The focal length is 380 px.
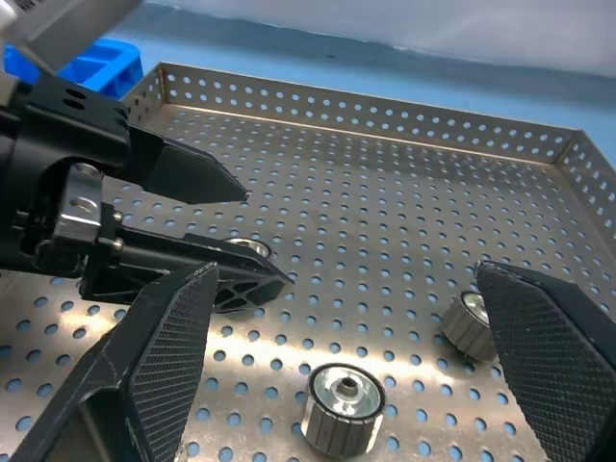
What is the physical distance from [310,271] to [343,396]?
3.77 inches

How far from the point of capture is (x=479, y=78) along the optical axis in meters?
0.52

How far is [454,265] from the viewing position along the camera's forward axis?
10.50 inches

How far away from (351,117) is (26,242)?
1.001 feet

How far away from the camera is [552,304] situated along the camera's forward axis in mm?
72

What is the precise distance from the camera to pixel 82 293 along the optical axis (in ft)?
0.41

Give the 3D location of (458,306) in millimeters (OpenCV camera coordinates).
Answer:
(84, 42, 206)

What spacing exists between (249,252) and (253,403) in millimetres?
73

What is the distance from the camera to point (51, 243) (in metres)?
0.11

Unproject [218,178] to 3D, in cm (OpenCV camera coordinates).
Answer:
(-4.5, -2.7, 20.0)

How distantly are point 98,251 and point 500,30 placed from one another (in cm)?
60.2

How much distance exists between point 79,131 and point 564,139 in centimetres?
41.0

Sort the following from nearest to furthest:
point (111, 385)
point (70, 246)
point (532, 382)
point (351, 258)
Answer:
point (111, 385)
point (532, 382)
point (70, 246)
point (351, 258)

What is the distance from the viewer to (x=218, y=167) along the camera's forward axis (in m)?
0.20

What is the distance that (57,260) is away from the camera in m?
0.11

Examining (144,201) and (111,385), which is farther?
(144,201)

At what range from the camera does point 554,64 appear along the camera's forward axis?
55.6cm

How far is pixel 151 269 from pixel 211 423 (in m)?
0.09

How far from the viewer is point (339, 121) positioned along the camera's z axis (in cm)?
37.2

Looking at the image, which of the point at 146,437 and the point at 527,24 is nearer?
the point at 146,437

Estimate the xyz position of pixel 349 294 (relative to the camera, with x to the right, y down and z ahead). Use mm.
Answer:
(29, 40, 238)

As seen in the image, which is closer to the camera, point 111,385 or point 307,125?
point 111,385

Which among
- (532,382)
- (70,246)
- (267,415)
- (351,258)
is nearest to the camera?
(532,382)
